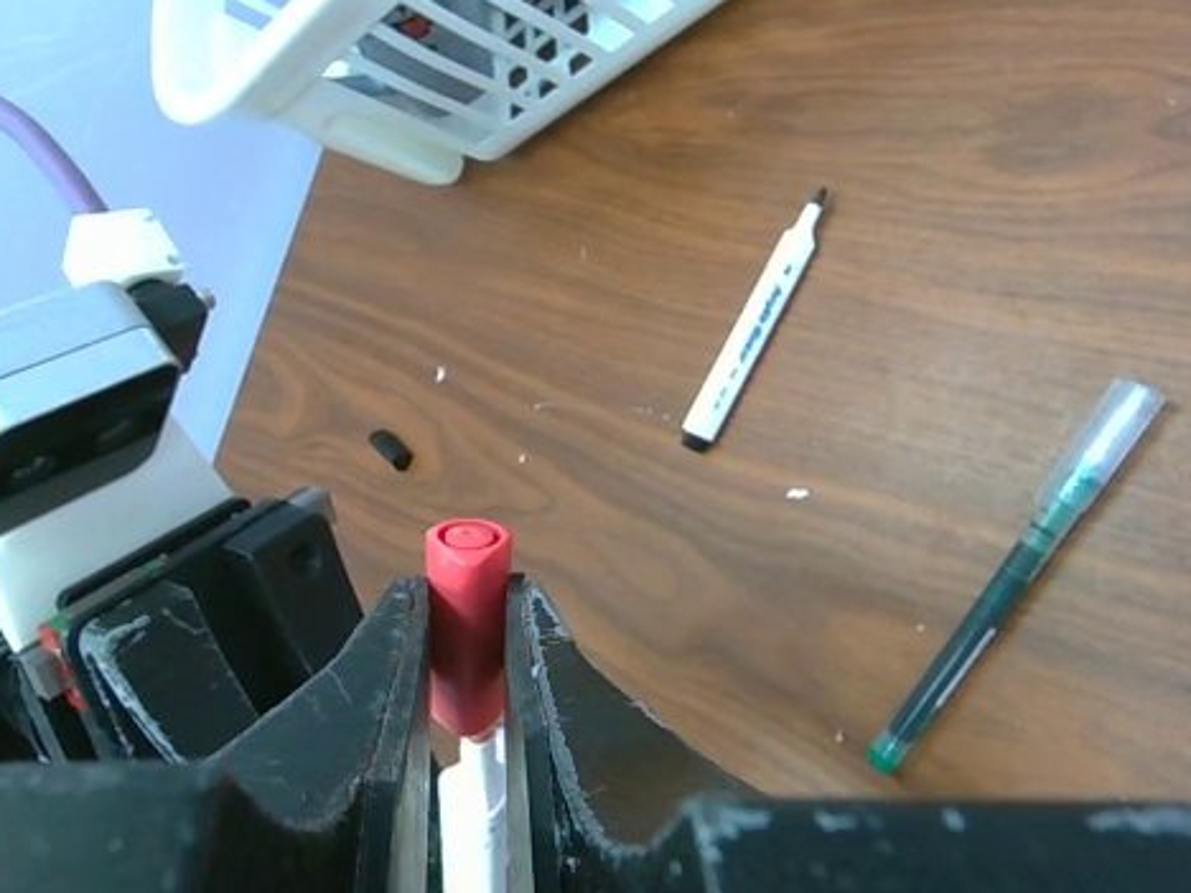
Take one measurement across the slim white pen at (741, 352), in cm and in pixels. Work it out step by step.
True span ≈ 11.0 cm
Opposite edges: (692, 445), (826, 194)
Apparent span = sqrt((826 - 692)^2 + (445 - 194)^2) = 285 px
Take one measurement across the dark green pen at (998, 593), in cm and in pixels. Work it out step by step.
True span ≈ 14.1 cm
Opposite edges: (874, 768), (1145, 386)
Apparent span = sqrt((1145 - 874)^2 + (768 - 386)^2) = 468 px
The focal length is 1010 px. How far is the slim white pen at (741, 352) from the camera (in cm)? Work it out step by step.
Depth = focal length * true span / apparent span = 1010 * 11.0 / 285 = 39.0 cm
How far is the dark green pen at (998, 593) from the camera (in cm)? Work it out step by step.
Depth = focal length * true span / apparent span = 1010 * 14.1 / 468 = 30.4 cm
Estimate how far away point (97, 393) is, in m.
0.178
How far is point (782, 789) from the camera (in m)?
0.352
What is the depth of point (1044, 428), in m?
0.311
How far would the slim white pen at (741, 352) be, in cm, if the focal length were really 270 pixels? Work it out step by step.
Depth = focal length * true span / apparent span = 270 * 11.0 / 285 = 10.4 cm
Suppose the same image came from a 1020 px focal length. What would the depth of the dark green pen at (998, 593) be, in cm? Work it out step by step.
Depth = focal length * true span / apparent span = 1020 * 14.1 / 468 = 30.7 cm
